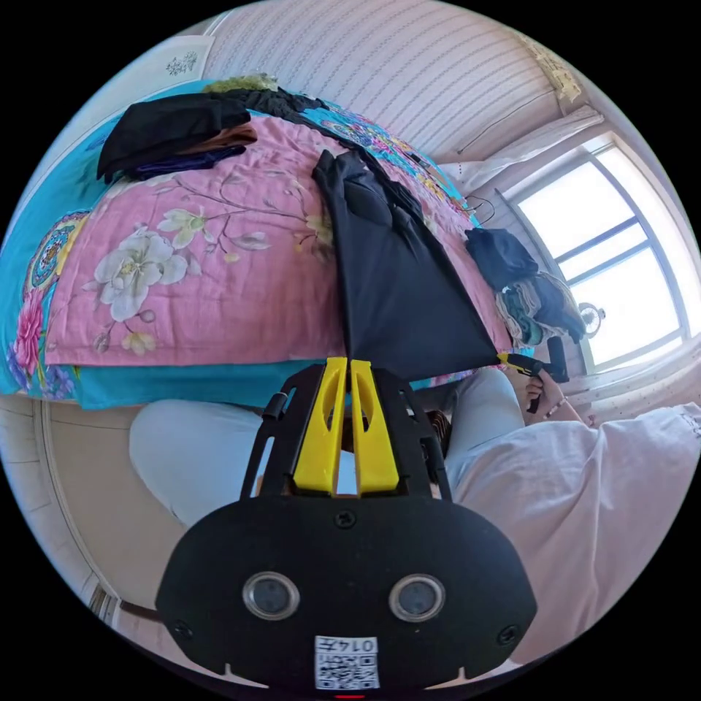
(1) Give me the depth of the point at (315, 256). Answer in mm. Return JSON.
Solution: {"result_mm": 331}
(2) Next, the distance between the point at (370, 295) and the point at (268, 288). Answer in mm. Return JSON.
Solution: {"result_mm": 178}
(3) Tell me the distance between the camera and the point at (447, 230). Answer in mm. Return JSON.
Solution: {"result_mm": 771}
